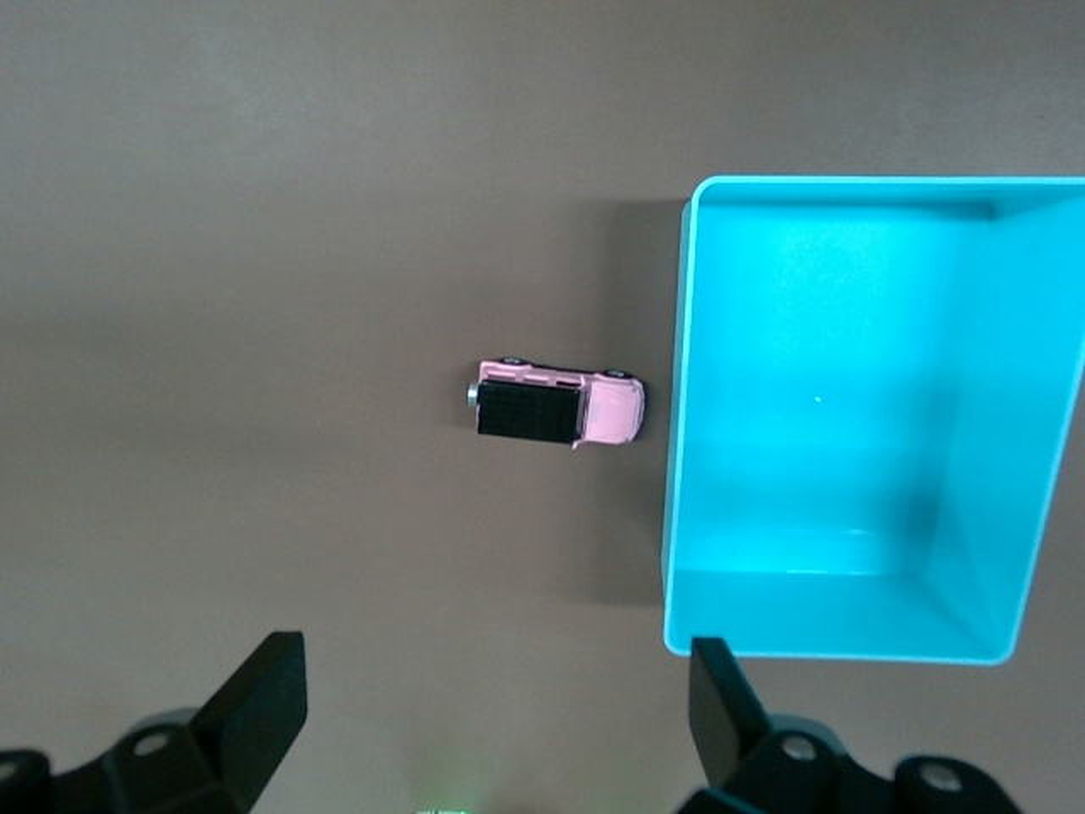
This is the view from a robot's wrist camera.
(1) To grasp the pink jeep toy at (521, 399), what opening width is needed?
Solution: approximately 53mm
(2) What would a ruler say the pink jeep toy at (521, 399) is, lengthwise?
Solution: approximately 127mm
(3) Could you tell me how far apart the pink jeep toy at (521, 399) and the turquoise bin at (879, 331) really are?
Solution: approximately 271mm
